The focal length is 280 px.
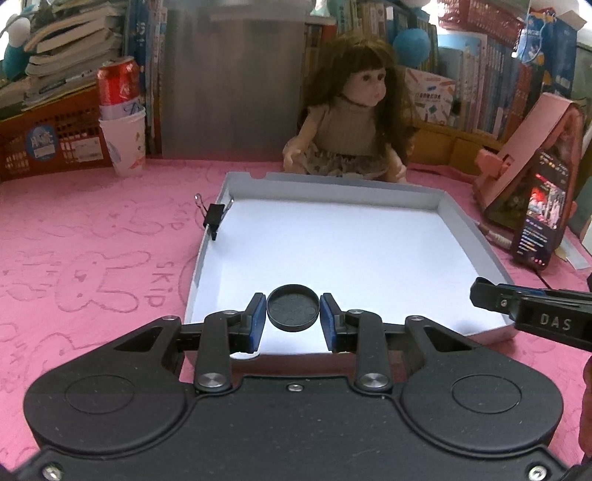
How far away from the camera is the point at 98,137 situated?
36.7 cm

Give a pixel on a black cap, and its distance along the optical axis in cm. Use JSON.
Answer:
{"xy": [292, 312], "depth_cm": 16.1}

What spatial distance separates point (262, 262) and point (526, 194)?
0.37 m

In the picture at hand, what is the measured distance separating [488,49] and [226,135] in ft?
1.87

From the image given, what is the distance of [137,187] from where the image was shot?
1.134 feet

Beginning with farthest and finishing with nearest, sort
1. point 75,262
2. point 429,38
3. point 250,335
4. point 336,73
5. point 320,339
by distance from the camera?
point 429,38
point 336,73
point 75,262
point 320,339
point 250,335

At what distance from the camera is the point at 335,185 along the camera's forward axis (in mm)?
341

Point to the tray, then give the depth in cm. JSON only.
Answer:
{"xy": [477, 237], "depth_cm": 28.4}

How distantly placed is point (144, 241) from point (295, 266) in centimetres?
16.2

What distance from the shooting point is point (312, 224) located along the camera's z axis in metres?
0.31

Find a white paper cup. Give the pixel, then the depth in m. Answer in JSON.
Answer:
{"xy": [124, 144], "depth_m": 0.337}

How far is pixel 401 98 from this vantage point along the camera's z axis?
361 mm

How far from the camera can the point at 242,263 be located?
0.823 feet

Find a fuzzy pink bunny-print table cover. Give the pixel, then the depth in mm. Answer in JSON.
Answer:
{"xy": [93, 266], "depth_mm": 225}

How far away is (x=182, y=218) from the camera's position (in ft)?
0.99

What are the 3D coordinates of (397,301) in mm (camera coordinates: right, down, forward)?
(94, 63, 237)

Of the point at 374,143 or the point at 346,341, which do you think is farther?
the point at 374,143

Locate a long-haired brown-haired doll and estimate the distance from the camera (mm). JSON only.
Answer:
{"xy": [355, 122], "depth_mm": 370}

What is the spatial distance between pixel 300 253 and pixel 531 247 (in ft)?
1.07

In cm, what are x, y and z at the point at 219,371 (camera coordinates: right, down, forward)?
(-2.0, 3.6, 6.4)

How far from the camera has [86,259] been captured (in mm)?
231

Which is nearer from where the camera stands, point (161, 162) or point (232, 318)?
point (232, 318)
